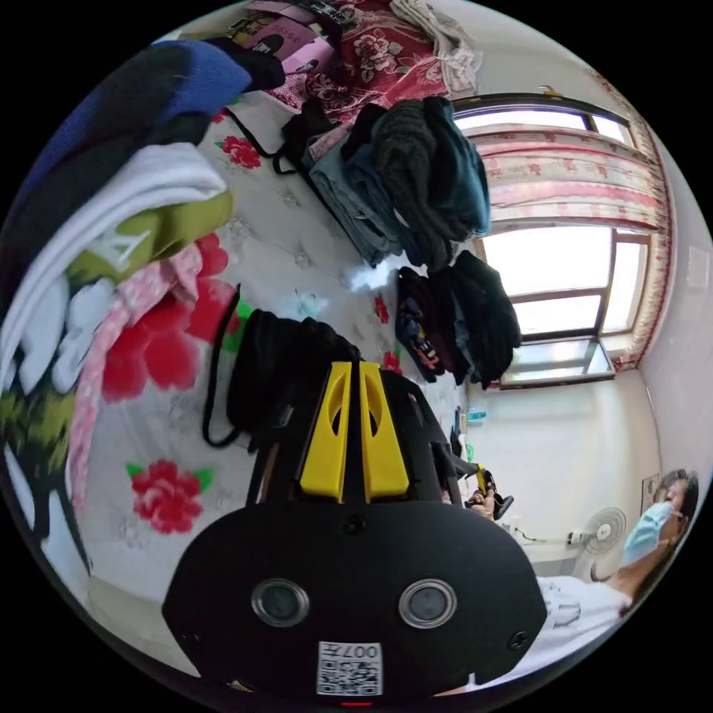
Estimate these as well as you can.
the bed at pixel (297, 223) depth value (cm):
32.7
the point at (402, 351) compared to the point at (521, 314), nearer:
point at (402, 351)
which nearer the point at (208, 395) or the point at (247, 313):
point at (208, 395)
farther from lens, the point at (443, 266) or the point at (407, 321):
point at (407, 321)
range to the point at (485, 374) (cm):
65.8
